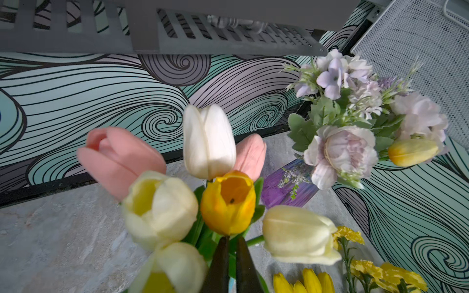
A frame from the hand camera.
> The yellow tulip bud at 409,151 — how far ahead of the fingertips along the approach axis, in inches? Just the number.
5
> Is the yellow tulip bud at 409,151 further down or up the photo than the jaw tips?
up
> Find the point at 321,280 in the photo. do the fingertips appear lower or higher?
higher
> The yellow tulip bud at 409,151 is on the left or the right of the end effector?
right
